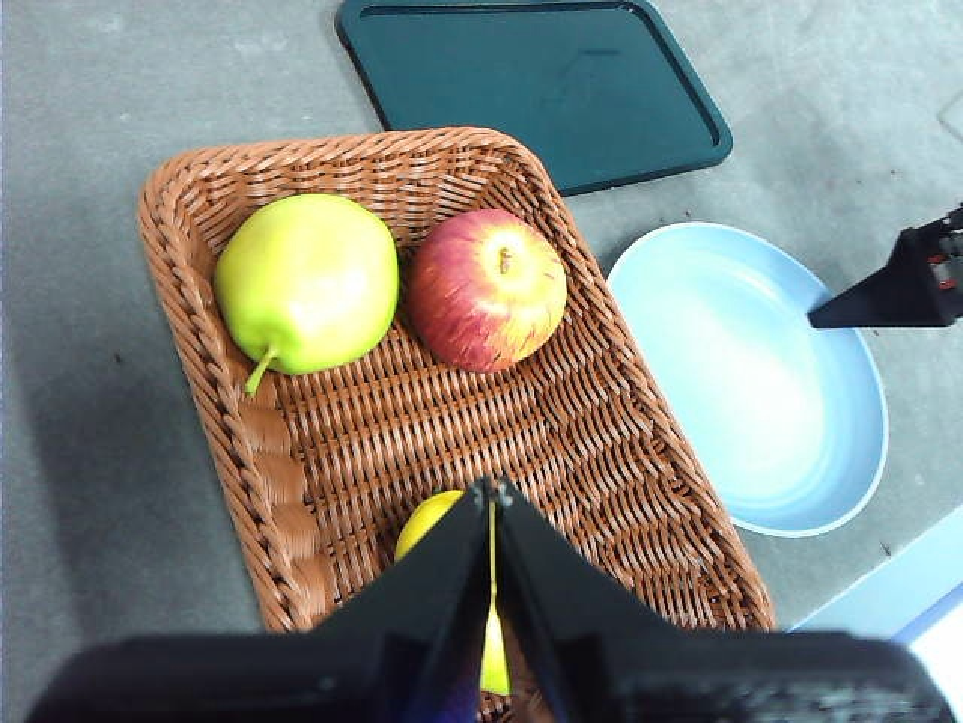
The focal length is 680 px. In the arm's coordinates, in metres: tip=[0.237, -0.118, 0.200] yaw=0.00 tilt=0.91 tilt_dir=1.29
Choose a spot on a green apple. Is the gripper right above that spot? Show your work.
Green apple: at (306, 274)
Spot straight below the gripper: (343, 632)
Offset right in the image ≈ -0.039 m
Offset up in the image ≈ 0.118 m
Image right, in the arm's axes = (cos(yaw), sin(yaw)) = (cos(0.00), sin(0.00)) = (1.000, 0.000)
Image up, in the arm's axes = (-sin(yaw), cos(yaw)) = (0.000, 1.000)
Move = offset right × image right + offset up × image up = -0.039 × (1.000, 0.000) + 0.118 × (0.000, 1.000) = (-0.039, 0.118) m
New position = tip + move = (0.237, -0.118) + (-0.039, 0.118) = (0.198, 0.000) m
Distance to move = √((-0.039)² + 0.118²) = 0.124 m
Lined up (within 0.02 m)? 0.124 ≥ 0.02, so no
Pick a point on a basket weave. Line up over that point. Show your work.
Basket weave: at (325, 460)
Spot straight below the gripper: (343, 632)
Offset right in the image ≈ -0.018 m
Offset up in the image ≈ 0.068 m
Image right, in the arm's axes = (cos(yaw), sin(yaw)) = (cos(0.00), sin(0.00)) = (1.000, 0.000)
Image up, in the arm's axes = (-sin(yaw), cos(yaw)) = (0.000, 1.000)
Move = offset right × image right + offset up × image up = -0.018 × (1.000, 0.000) + 0.068 × (0.000, 1.000) = (-0.018, 0.068) m
New position = tip + move = (0.237, -0.118) + (-0.018, 0.068) = (0.219, -0.050) m
Distance to move = √((-0.018)² + 0.068²) = 0.070 m
Lined up before the move (within 0.02 m)? 0.070 ≥ 0.02, so no
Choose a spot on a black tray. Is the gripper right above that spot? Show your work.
Black tray: at (593, 83)
Spot straight below the gripper: (343, 632)
Offset right in the image ≈ 0.140 m
Offset up in the image ≈ 0.373 m
Image right, in the arm's axes = (cos(yaw), sin(yaw)) = (cos(0.00), sin(0.00)) = (1.000, 0.000)
Image up, in the arm's axes = (-sin(yaw), cos(yaw)) = (0.000, 1.000)
Move = offset right × image right + offset up × image up = 0.140 × (1.000, 0.000) + 0.373 × (0.000, 1.000) = (0.140, 0.373) m
New position = tip + move = (0.237, -0.118) + (0.140, 0.373) = (0.377, 0.255) m
Distance to move = √(0.140² + 0.373²) = 0.398 m
Lined up (within 0.02 m)? 0.398 ≥ 0.02, so no
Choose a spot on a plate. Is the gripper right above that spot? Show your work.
Plate: at (777, 399)
Spot straight below the gripper: (343, 632)
Offset right in the image ≈ 0.260 m
Offset up in the image ≈ 0.147 m
Image right, in the arm's axes = (cos(yaw), sin(yaw)) = (cos(0.00), sin(0.00)) = (1.000, 0.000)
Image up, in the arm's axes = (-sin(yaw), cos(yaw)) = (0.000, 1.000)
Move = offset right × image right + offset up × image up = 0.260 × (1.000, 0.000) + 0.147 × (0.000, 1.000) = (0.260, 0.147) m
New position = tip + move = (0.237, -0.118) + (0.260, 0.147) = (0.497, 0.029) m
Distance to move = √(0.260² + 0.147²) = 0.299 m
Lined up (within 0.02 m)? 0.299 ≥ 0.02, so no
